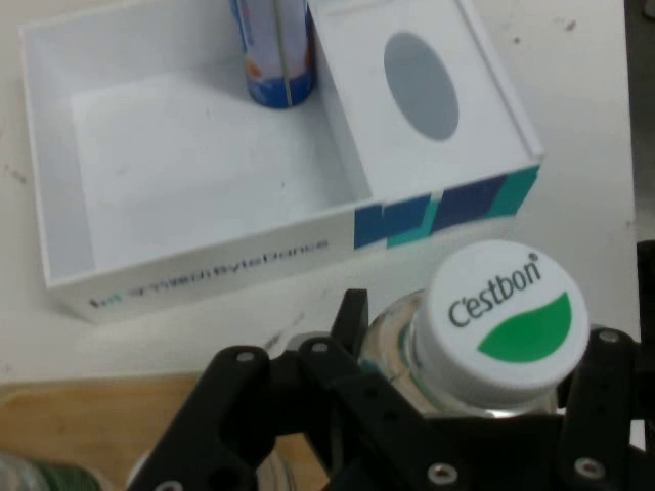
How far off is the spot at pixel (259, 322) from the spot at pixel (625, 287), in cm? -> 25.0cm.
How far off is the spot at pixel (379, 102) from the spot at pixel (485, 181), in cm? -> 8.4cm.
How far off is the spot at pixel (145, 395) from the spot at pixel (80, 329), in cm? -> 6.7cm.
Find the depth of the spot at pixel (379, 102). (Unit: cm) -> 39.5cm.
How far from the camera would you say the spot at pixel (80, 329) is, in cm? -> 41.7cm.
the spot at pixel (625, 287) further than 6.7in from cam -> Yes.
